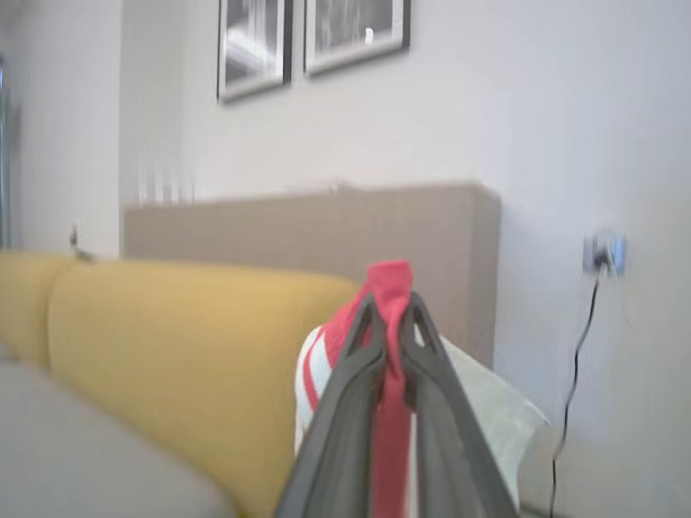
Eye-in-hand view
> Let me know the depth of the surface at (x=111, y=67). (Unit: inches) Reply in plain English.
The surface at (x=111, y=67) appears at a camera distance of 58.6 inches.
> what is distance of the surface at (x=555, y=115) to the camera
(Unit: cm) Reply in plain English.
The camera sees the surface at (x=555, y=115) at a depth of 77.4 centimeters.
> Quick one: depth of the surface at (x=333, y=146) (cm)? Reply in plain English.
In this image, the depth of the surface at (x=333, y=146) is roughly 118.7 centimeters.
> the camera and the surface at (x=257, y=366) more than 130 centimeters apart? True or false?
false
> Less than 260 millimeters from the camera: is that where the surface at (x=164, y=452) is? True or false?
false
